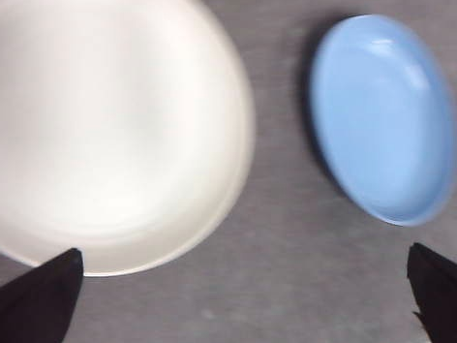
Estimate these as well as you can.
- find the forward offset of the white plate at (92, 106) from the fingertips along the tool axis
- 174 mm in the pointing direction.
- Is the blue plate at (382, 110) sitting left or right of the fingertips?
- Right, I think.
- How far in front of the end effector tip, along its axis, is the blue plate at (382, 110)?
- Estimated 322 mm.
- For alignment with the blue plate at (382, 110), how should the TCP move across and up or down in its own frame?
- Go 134 mm right and 44 mm down.
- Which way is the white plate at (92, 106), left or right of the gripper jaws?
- Left!
